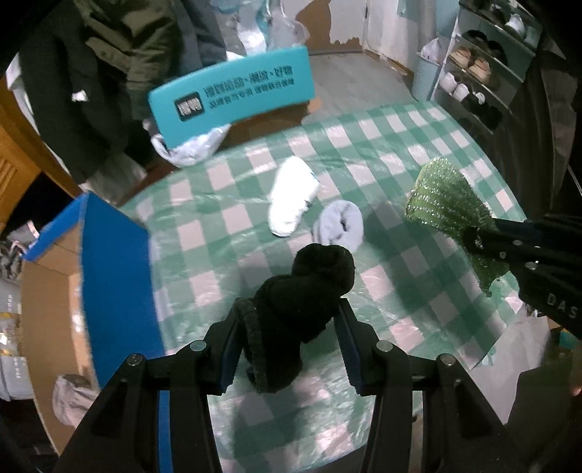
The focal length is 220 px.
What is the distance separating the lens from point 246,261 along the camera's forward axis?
24.4cm

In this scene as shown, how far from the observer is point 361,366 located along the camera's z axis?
69mm

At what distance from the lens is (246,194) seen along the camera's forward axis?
0.898 ft

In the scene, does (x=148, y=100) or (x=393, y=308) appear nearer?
(x=393, y=308)

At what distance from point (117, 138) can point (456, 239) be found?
0.611m

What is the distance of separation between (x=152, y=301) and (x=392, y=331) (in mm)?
265

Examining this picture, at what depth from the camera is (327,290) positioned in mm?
107

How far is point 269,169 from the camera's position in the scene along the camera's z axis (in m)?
0.284

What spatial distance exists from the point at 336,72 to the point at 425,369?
1491 mm

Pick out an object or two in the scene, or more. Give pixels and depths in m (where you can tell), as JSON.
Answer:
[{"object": "green checked table", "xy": [393, 153], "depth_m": 0.294}, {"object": "glittery green mesh cloth", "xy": [443, 196]}, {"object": "white sock roll", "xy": [293, 196], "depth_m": 0.237}, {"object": "pale blue sock roll", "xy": [340, 224], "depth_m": 0.215}, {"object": "rolled black sock", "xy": [309, 276], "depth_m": 0.113}, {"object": "shoe rack", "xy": [483, 73]}]

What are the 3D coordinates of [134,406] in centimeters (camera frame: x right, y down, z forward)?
(-4.7, 4.9, 4.1)

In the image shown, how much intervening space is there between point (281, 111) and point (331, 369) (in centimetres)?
50.3

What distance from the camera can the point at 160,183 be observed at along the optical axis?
0.271m

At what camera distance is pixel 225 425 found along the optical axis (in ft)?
0.546

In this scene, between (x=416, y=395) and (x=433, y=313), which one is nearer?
(x=416, y=395)

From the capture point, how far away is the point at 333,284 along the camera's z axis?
11.2 cm

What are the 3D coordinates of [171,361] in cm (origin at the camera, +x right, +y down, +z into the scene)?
(-4.7, 4.6, 7.1)

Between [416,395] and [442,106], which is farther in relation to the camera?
[442,106]
